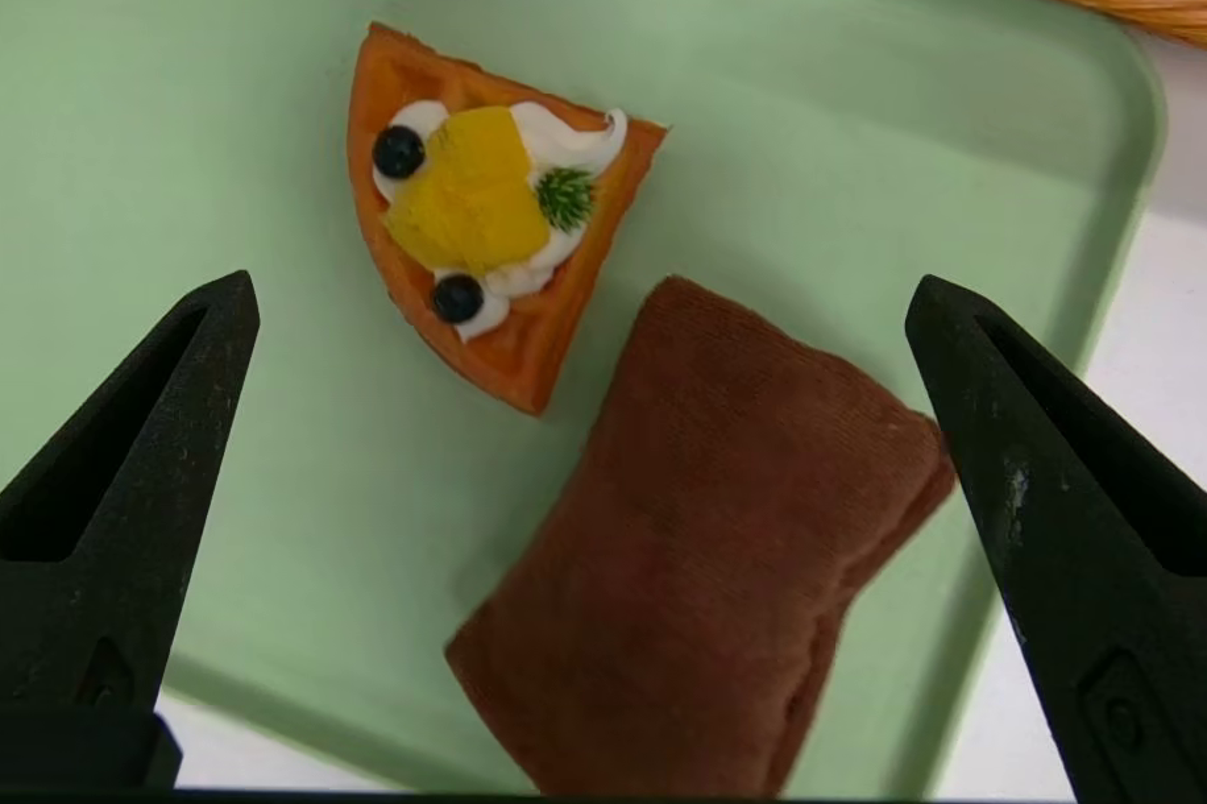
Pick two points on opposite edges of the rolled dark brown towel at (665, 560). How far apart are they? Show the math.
Physical span ≈ 8.0 cm
Edge pixels: (558, 499), (834, 656)
Span in the image = √((834 − 558)² + (656 − 499)²) = 318 px
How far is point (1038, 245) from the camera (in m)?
0.24
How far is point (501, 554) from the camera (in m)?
0.26
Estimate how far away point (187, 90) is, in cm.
27.2
